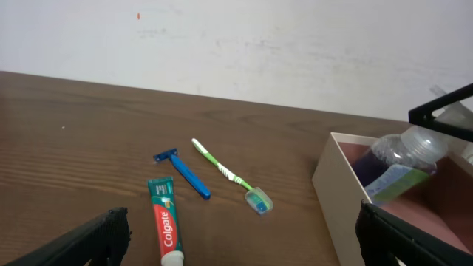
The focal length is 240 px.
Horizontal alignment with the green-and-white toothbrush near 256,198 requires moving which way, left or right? right
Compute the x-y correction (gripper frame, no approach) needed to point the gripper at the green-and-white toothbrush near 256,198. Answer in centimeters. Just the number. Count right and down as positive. 2.4, 14.7
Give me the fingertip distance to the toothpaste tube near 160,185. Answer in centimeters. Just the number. 24.9
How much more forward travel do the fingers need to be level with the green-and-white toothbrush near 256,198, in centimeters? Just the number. 17.9
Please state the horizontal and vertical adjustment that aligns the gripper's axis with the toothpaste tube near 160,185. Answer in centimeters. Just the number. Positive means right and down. -10.5, 13.1
